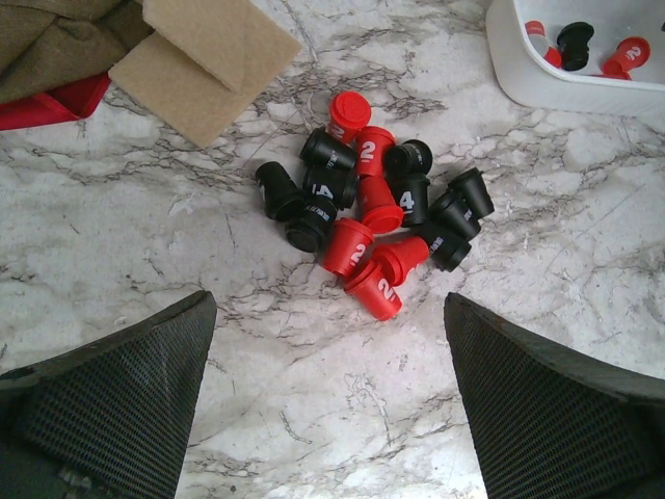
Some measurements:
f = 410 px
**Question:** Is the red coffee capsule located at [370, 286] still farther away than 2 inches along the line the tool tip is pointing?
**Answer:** yes

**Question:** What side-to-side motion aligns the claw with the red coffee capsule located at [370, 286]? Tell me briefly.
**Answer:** 1.4 inches right to line up with the red coffee capsule located at [370, 286].

